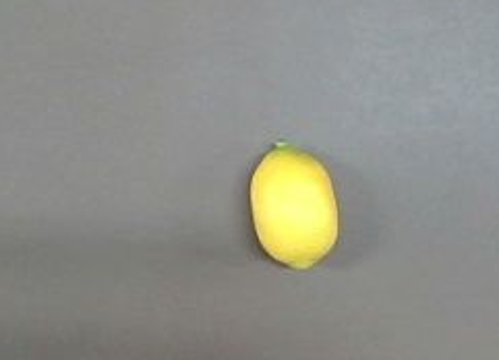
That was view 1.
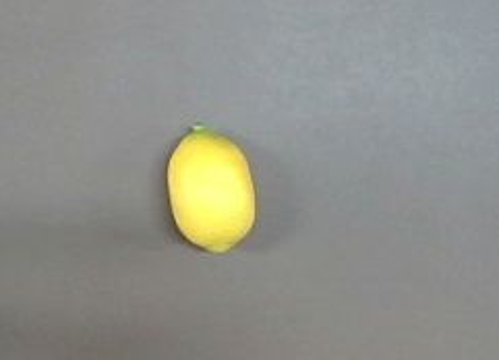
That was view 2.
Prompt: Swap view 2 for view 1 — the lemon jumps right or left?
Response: right

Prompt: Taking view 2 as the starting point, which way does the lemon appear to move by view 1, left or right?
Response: right

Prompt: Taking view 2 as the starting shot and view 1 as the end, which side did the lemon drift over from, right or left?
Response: left

